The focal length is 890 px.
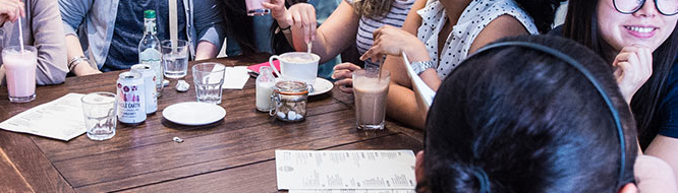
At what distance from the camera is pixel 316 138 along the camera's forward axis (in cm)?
208

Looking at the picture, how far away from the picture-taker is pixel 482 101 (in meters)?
0.94

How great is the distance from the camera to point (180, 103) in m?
2.29

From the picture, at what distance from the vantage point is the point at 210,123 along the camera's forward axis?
2119mm

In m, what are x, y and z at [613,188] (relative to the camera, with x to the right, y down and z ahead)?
(0.29, 0.10, 1.01)

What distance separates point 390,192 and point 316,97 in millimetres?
673

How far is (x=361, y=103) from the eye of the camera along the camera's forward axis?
2104 mm

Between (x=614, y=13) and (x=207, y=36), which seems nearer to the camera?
(x=614, y=13)

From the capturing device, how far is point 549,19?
2.38 meters

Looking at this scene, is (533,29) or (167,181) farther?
(533,29)

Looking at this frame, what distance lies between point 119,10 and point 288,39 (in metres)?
0.72

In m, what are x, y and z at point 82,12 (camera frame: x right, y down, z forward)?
(-0.96, -0.31, 3.26)

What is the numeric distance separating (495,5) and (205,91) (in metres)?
0.76

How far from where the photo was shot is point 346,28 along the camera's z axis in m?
3.04

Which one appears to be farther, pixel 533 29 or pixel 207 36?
pixel 207 36

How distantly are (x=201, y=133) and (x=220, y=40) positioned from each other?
131 centimetres

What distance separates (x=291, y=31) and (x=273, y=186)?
1.17m

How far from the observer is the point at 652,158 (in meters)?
1.48

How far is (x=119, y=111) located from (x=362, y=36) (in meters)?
1.05

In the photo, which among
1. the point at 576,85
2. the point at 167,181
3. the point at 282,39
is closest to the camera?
the point at 576,85

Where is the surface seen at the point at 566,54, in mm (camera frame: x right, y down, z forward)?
(239, -45, 982)

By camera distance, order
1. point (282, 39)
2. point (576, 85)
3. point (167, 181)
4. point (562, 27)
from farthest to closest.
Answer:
1. point (282, 39)
2. point (562, 27)
3. point (167, 181)
4. point (576, 85)
